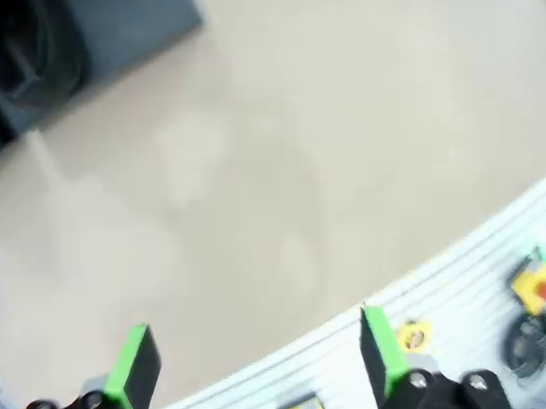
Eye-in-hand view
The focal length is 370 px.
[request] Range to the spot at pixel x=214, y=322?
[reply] I'd say 41.9 cm.
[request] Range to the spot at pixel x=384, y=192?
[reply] Depth: 41.5 cm.
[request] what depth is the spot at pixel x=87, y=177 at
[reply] Its depth is about 38.0 cm.
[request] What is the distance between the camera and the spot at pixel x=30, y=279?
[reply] Maybe 38.8 cm.
